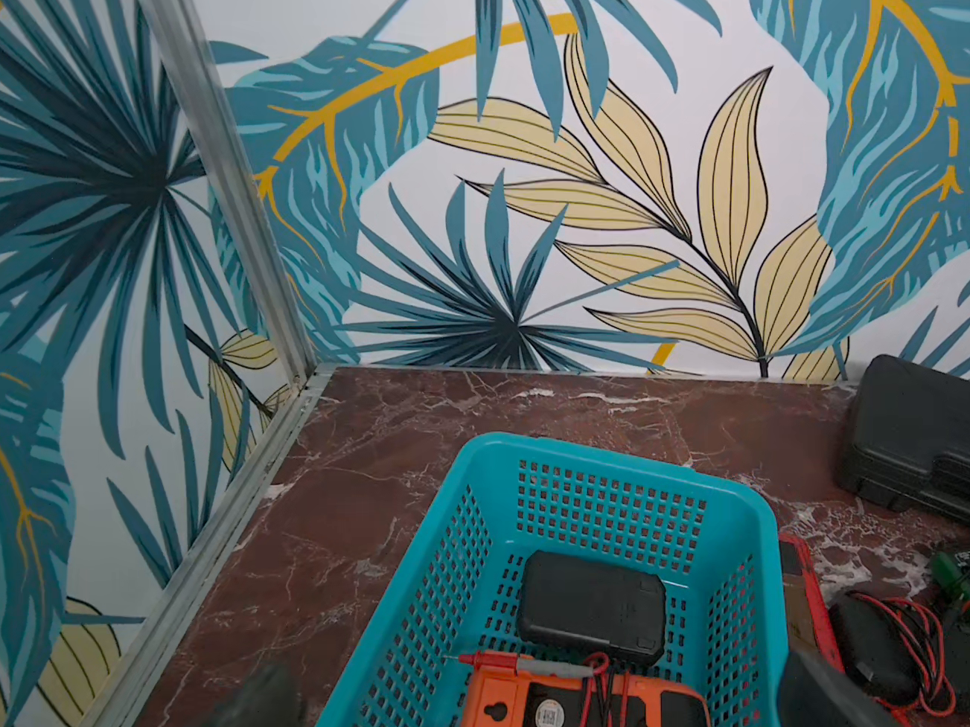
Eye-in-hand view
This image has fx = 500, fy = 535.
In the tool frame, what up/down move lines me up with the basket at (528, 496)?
Down by 205 mm
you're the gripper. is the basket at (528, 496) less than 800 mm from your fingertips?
Yes
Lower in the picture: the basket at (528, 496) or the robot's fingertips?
The robot's fingertips
